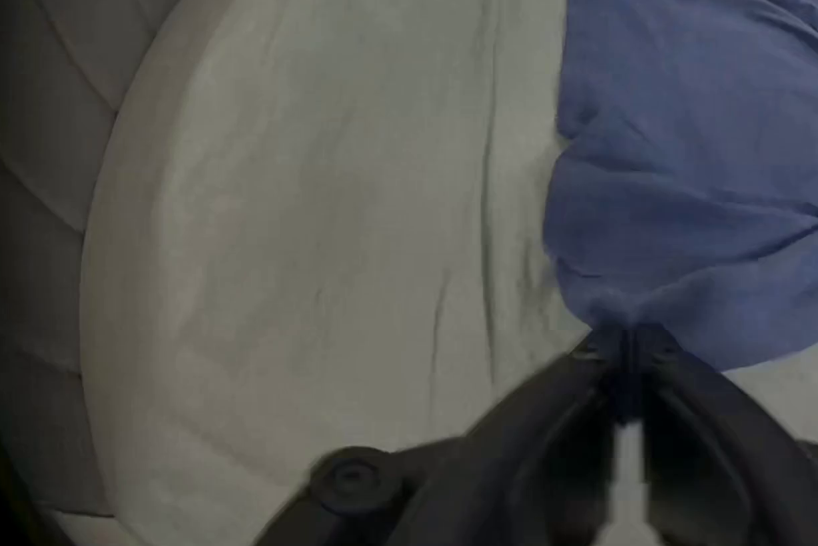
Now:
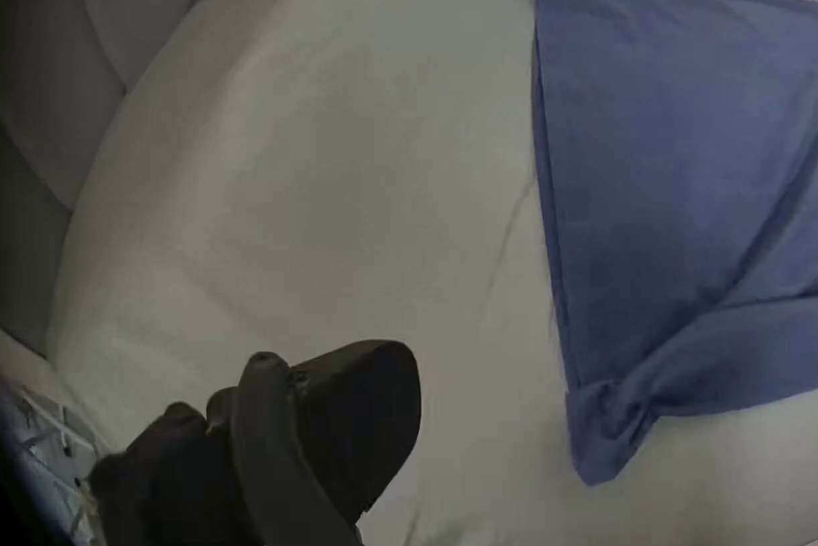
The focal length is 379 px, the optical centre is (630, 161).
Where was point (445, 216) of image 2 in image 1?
[380, 331]
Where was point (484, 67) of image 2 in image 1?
[384, 135]
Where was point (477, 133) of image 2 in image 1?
[390, 225]
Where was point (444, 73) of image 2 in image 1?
[345, 155]
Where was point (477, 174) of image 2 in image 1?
[398, 276]
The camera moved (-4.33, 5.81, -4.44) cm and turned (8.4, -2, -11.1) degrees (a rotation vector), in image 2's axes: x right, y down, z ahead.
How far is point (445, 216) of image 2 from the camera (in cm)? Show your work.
In image 1: (380, 331)
Lens distortion: too large to triangulate
Estimated depth ≈ 20.3 cm
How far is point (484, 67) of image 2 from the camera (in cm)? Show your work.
In image 1: (384, 135)
Lens distortion: too large to triangulate
Estimated depth ≈ 28.0 cm
